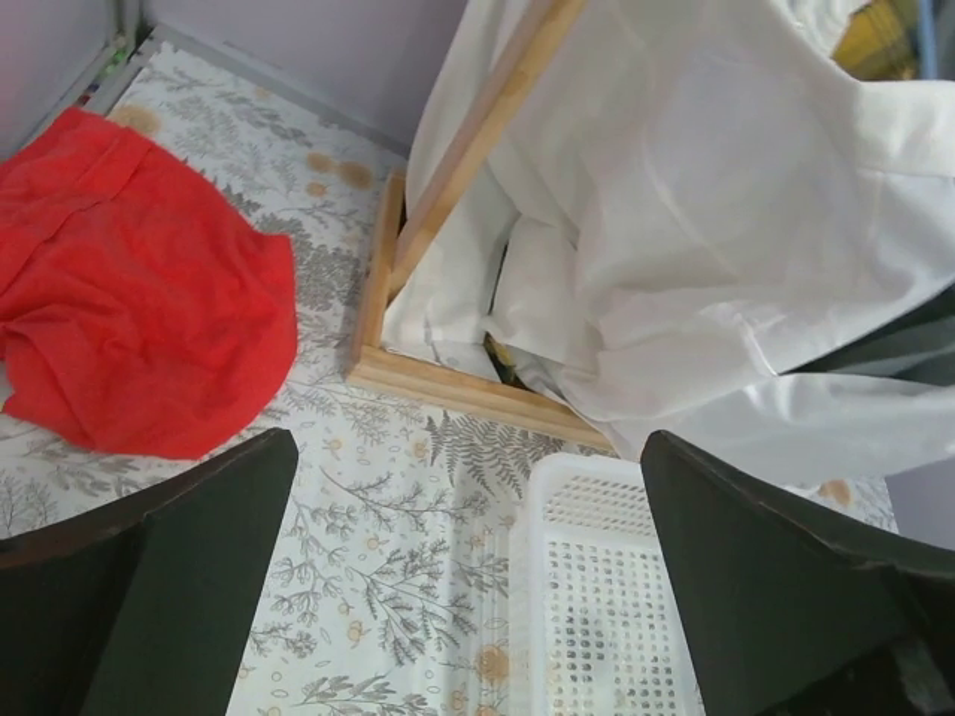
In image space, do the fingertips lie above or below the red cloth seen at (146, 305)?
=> In the image, the fingertips are below the red cloth seen at (146, 305).
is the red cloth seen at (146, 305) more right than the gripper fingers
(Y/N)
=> N
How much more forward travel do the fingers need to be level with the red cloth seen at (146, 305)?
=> Around 23.9 cm to go.
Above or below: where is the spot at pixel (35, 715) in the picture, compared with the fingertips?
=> In the picture, the spot at pixel (35, 715) is below the fingertips.
